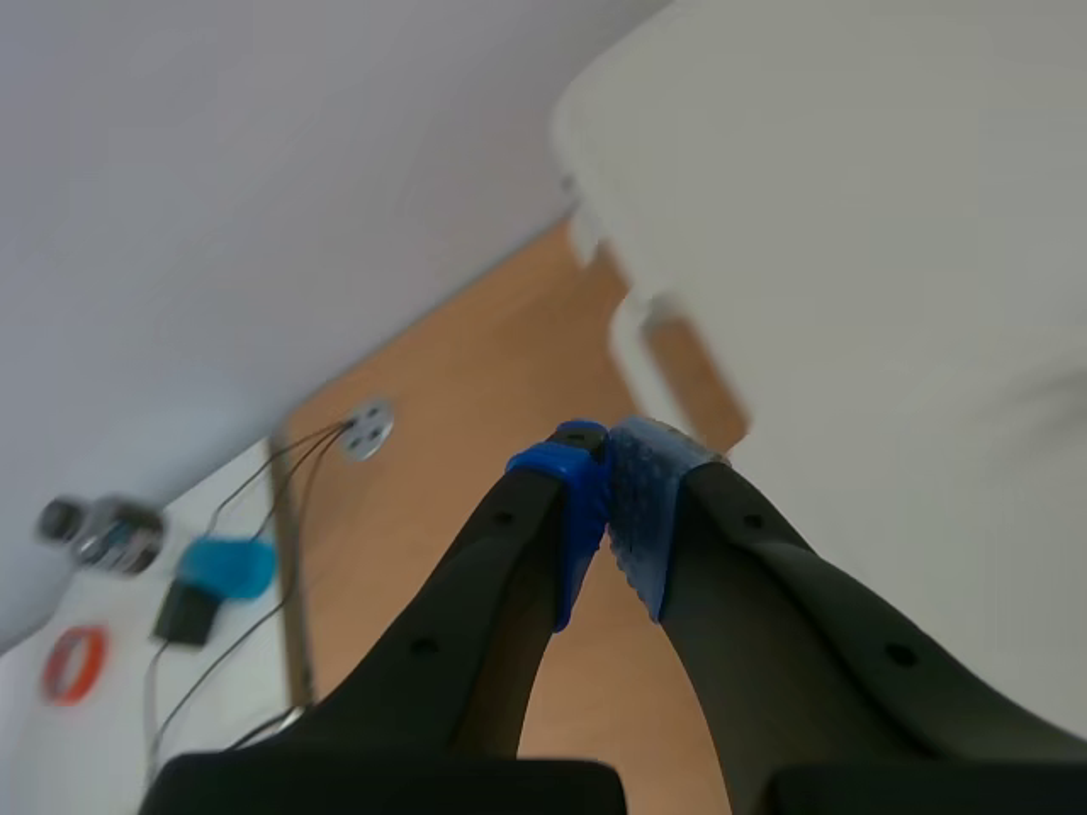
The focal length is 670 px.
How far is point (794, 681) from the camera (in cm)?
7.4
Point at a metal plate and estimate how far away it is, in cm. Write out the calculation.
Location: (364, 440)
Edges: (353, 459), (383, 399)
Apparent span = √((383 − 353)² + (459 − 399)²) = 67 px
Real span ≈ 7.5 cm
Distance from the camera = focal length × real span / apparent span = 670 × 7.5 / 67 = 75.0 cm
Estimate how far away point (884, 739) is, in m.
0.060
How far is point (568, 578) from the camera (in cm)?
11.1
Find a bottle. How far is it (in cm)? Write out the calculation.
Location: (111, 533)
Edges: (94, 568), (107, 496)
Apparent span = √((107 − 94)² + (568 − 496)²) = 73 px
Real span ≈ 6.6 cm
Distance from the camera = focal length × real span / apparent span = 670 × 6.6 / 73 = 60.6 cm
